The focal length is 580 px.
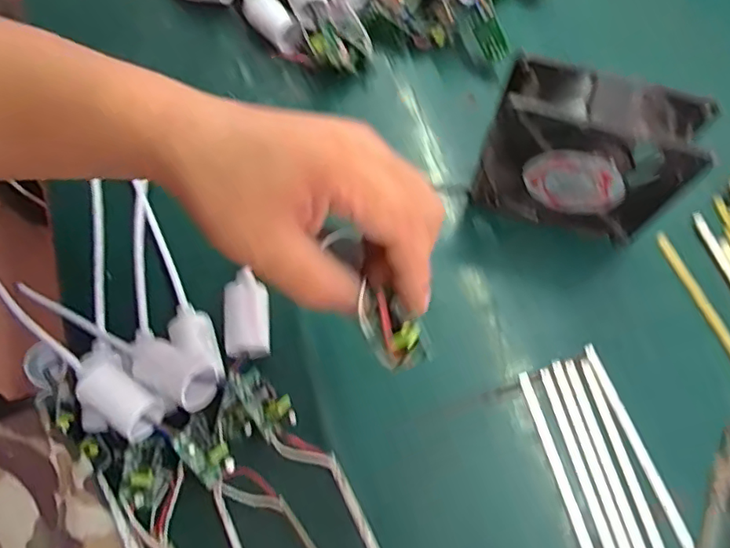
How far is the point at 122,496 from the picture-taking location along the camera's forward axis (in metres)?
0.34

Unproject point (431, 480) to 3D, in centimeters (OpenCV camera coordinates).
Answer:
(4.1, 12.8, 35.8)

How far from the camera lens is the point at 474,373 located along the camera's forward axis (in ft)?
1.26

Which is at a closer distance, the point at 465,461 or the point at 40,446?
the point at 40,446

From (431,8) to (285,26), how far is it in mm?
118

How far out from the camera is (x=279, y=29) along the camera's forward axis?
46.1cm

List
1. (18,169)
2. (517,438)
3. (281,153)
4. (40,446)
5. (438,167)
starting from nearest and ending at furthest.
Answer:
(281,153)
(40,446)
(18,169)
(517,438)
(438,167)

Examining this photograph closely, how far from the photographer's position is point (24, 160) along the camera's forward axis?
32.1 cm

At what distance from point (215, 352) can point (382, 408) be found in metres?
0.12

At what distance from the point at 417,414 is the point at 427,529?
7.0 cm

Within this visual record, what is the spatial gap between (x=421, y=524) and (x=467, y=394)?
8.5 centimetres

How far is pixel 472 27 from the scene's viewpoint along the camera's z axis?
458 millimetres

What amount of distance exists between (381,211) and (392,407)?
196 mm

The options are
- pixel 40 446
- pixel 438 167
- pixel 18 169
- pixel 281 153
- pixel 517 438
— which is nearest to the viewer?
pixel 281 153

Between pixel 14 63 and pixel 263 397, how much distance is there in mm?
218

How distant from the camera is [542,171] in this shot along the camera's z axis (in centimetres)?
36.6

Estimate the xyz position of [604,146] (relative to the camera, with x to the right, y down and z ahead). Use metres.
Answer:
(0.142, -0.076, 0.343)

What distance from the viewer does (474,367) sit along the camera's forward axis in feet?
1.27

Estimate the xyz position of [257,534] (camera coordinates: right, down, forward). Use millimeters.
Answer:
(-65, 157, 348)

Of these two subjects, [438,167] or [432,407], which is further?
[438,167]

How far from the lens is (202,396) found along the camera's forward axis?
0.34m

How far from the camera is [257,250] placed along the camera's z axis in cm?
23.1

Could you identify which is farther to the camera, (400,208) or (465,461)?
(465,461)
